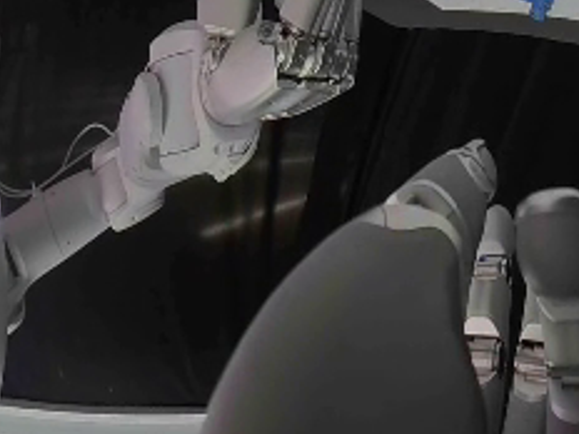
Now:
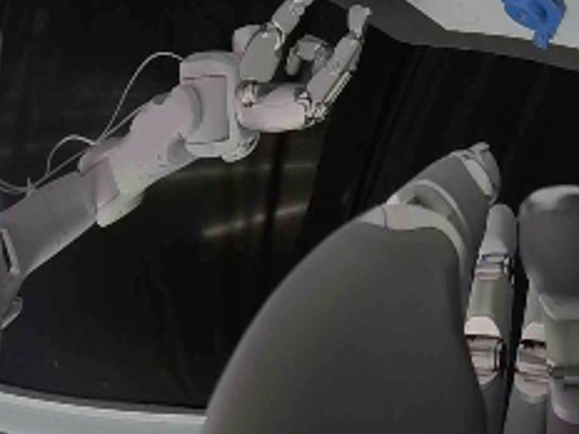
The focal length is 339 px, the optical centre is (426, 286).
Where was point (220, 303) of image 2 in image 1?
[224, 299]
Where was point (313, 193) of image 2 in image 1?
[310, 187]
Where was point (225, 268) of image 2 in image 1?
[227, 264]
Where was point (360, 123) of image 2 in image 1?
[357, 111]
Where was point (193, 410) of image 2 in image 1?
[200, 410]
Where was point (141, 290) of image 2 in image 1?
[143, 292]
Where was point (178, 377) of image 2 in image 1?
[184, 379]
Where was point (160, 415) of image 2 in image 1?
[168, 416]
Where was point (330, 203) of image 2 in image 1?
[328, 195]
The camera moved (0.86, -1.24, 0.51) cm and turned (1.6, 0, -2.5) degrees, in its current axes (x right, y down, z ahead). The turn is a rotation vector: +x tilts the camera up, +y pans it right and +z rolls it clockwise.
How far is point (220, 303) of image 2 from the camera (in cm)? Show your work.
Same point in image 1: (224, 299)
Lens distortion: too large to triangulate
Depth by eye ≈ 119.1 cm
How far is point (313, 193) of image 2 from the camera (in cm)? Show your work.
Same point in image 1: (310, 187)
Lens distortion: too large to triangulate
Depth by eye ≈ 118.3 cm
